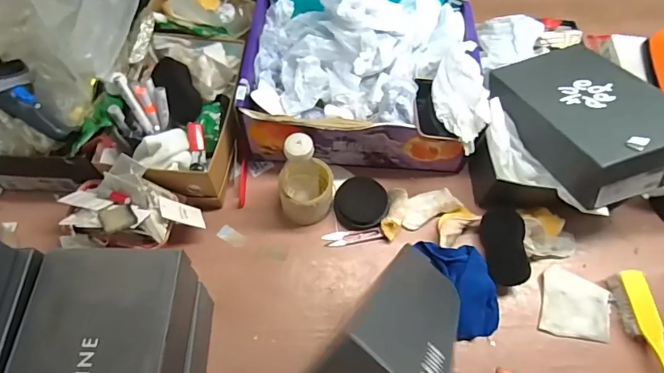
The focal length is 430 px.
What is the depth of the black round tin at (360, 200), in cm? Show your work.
Opposite edges: (332, 203), (388, 203)
Real size ≈ 9.7 cm
Apparent size = 388 - 332 = 56 px
Distance from the camera = focal length * real size / apparent size = 430 * 9.7 / 56 = 74.5 cm
